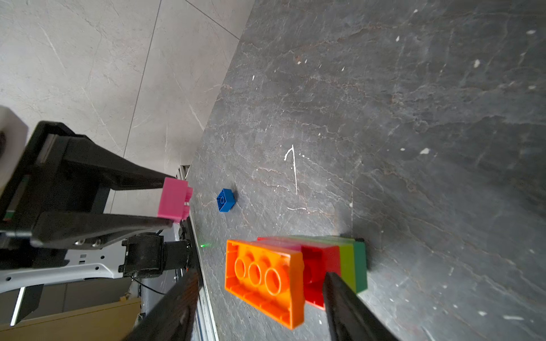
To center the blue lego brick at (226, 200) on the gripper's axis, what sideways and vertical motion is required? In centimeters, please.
It's 7.4 cm left and 12.3 cm down in the gripper's frame.
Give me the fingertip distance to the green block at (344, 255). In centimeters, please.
Something like 6.8 cm.
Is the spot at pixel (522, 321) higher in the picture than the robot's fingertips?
No.
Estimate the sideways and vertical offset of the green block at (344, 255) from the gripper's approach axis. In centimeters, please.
The in-plane displacement from the gripper axis to the green block at (344, 255) amounts to 5.5 cm right and 2.1 cm down.
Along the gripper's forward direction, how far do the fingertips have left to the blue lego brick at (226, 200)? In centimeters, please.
Around 24.0 cm to go.
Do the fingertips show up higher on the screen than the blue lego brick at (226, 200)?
No.
